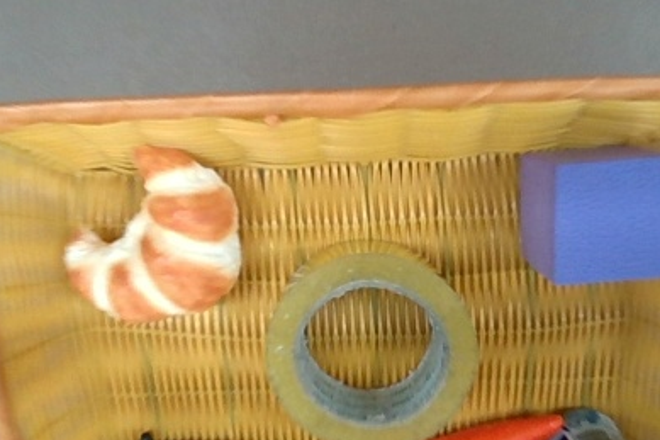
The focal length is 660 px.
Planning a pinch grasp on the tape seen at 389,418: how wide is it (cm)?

11.3 cm

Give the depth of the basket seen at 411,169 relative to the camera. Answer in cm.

37.9 cm

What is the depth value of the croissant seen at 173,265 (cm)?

33.6 cm

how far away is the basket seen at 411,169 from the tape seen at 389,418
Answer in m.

0.141 m

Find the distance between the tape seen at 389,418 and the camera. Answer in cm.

36.3 cm

